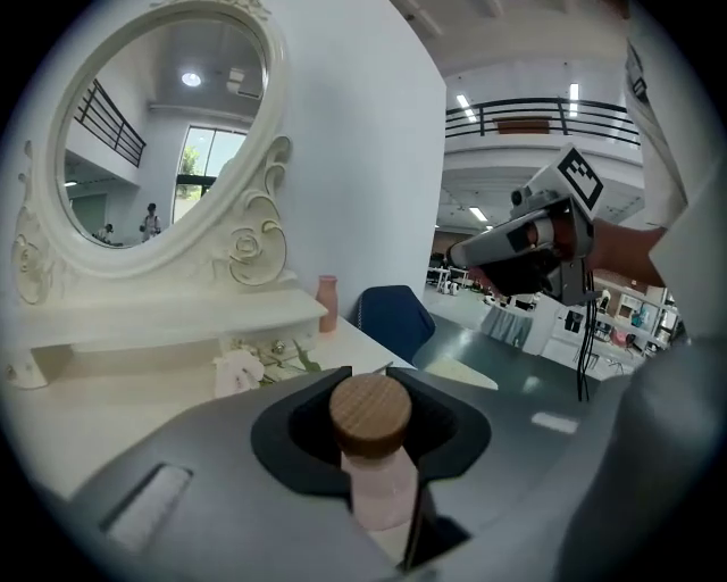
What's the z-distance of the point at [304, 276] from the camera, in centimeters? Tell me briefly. Relative to the camera, the point at [304, 276] sits at a depth of 42.3 centimeters.
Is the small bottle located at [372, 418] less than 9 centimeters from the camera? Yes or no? yes
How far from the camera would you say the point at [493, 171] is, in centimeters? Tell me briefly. From the lens, the point at [493, 171] is about 190.4 centimeters away.
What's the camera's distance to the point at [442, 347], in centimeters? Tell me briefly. In this image, the depth of the point at [442, 347] is roughly 187.1 centimeters.
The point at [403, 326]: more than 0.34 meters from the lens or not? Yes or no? yes
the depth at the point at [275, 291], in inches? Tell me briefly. The distance from the camera to the point at [275, 291] is 13.8 inches.
